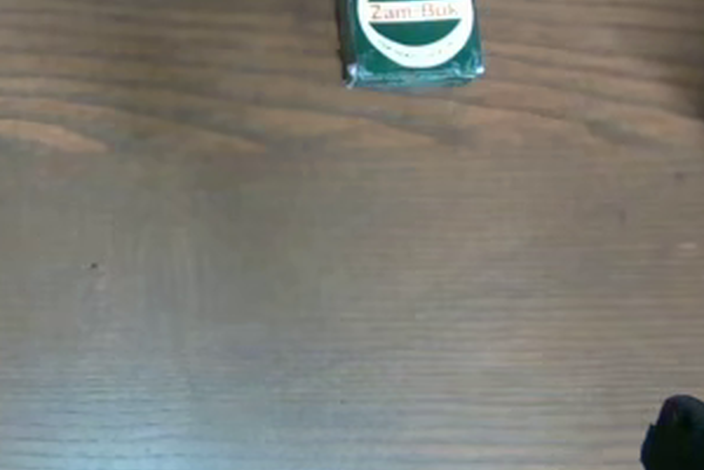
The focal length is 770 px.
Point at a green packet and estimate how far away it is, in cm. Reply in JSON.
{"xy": [409, 17], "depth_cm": 36.1}
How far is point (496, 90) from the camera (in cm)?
38.7
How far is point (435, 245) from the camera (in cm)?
37.1
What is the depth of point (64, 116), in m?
0.364
